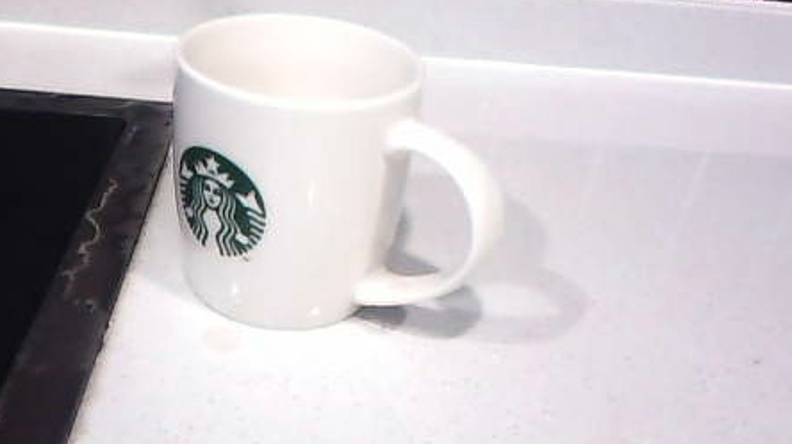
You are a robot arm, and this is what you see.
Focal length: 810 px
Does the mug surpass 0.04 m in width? yes
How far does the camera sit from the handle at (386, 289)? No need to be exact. 0.28 m
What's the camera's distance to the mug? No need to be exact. 0.25 m
